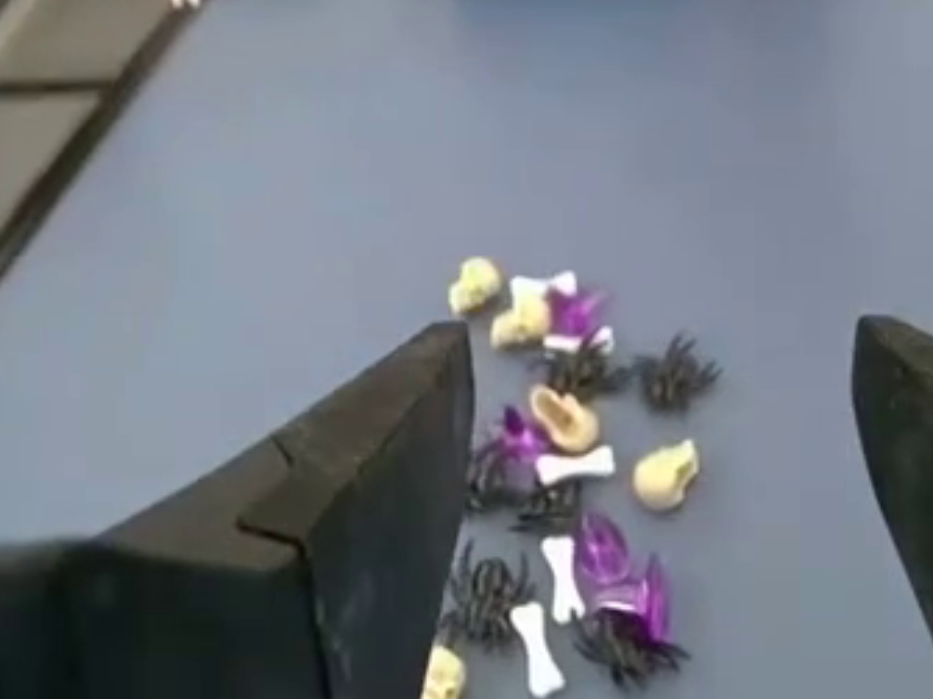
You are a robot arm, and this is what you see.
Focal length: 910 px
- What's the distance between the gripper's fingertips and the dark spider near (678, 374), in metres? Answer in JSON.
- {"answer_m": 0.203}
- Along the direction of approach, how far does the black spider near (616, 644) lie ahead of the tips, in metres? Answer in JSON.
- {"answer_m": 0.098}
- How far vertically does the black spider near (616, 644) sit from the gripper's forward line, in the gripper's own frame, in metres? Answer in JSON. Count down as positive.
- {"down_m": 0.141}
